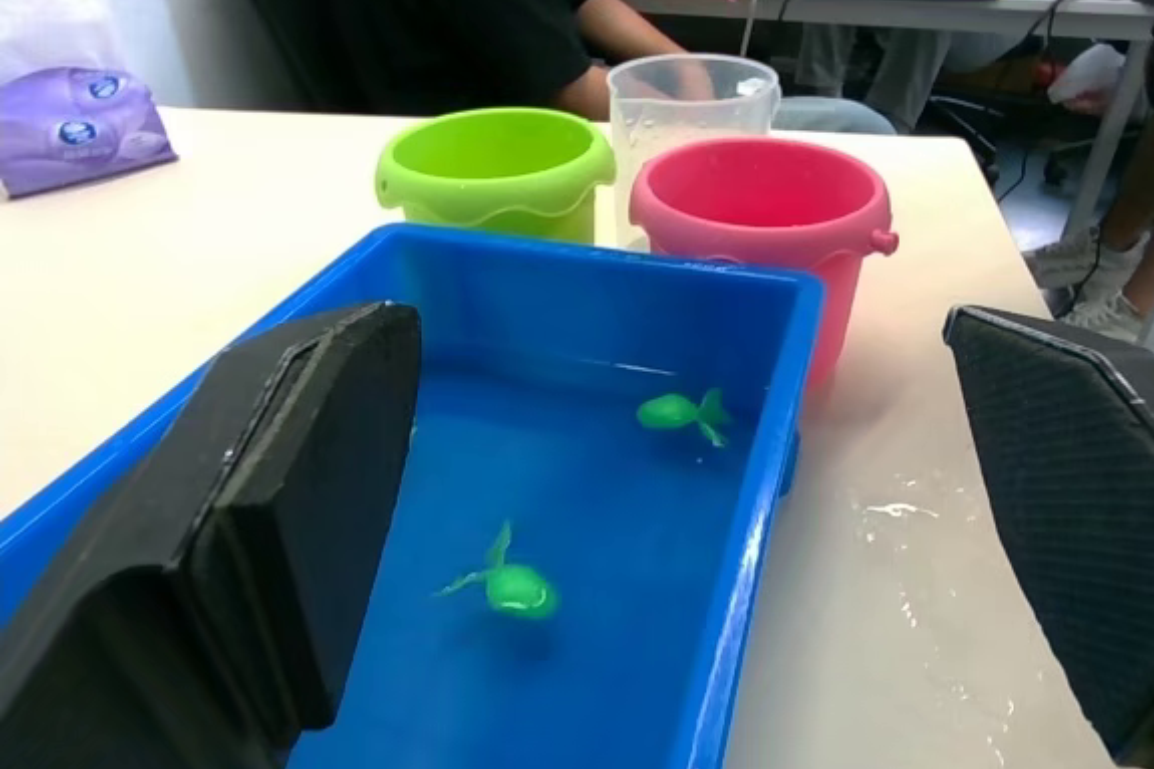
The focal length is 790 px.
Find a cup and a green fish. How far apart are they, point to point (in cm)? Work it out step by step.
Cup: at (496, 181), depth: about 36.0 cm
Green fish: at (671, 410), depth: about 32.8 cm
Difference in the image plane: about 12.8 cm
Depth difference = 36.0 - 32.8 = 3.2 cm
Total distance = sqrt(difference in the image plane^2 + depth difference^2) = sqrt(12.8^2 + 3.2^2) = 13.2 cm
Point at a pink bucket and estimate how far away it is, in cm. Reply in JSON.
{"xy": [773, 201], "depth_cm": 40.6}
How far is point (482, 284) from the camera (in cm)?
34.6
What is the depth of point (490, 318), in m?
0.354
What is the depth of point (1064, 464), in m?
0.076
